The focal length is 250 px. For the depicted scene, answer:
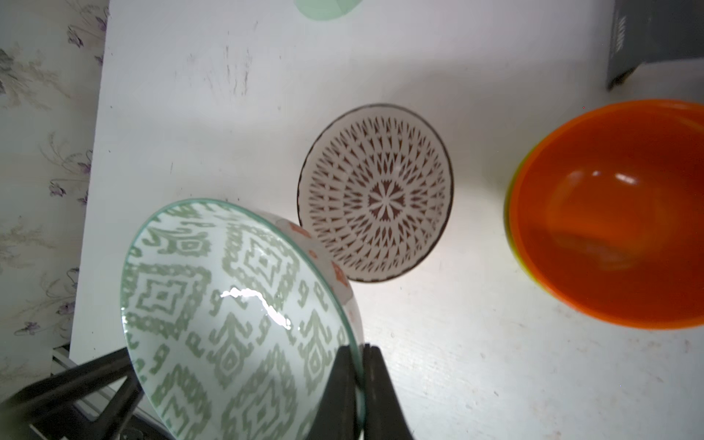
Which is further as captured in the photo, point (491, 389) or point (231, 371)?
point (491, 389)

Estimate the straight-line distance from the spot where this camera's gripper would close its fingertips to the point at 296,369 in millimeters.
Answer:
51

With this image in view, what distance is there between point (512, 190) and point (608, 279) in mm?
88

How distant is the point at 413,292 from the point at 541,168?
13.3 cm

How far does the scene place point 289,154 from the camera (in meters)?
0.28

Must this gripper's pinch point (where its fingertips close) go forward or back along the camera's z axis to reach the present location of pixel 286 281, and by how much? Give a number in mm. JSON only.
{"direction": "forward", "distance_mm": 40}

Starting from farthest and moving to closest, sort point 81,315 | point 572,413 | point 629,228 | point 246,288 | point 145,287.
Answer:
1. point 81,315
2. point 572,413
3. point 629,228
4. point 246,288
5. point 145,287

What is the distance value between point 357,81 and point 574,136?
18.3cm

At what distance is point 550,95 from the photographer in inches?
7.69

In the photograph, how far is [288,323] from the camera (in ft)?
0.45

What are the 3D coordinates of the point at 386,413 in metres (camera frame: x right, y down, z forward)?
(0.008, 0.046, 0.063)

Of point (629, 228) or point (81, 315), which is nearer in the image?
point (629, 228)

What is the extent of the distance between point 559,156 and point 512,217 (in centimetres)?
5.4

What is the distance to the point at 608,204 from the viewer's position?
0.17 m

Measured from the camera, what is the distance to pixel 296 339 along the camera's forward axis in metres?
0.14

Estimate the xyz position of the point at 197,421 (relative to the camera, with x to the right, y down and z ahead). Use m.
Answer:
(-0.074, 0.090, 0.117)

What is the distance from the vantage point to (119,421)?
0.476 feet

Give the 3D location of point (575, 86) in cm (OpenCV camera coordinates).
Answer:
(17.1, -9.5, 19.0)

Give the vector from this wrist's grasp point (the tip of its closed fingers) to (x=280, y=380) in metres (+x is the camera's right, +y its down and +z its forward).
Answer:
(-0.039, 0.028, 0.034)

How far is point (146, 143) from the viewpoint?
35.5 cm

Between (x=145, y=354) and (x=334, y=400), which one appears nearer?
(x=334, y=400)

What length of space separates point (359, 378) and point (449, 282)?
0.16 meters

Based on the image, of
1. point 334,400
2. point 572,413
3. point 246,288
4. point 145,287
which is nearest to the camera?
point 334,400

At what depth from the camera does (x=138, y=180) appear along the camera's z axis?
0.36m

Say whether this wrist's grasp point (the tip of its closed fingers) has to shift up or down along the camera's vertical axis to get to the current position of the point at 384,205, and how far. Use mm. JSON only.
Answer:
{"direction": "up", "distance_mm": 61}

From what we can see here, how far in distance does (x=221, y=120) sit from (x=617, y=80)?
1.243 feet

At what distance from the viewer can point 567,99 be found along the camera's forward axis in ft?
0.63
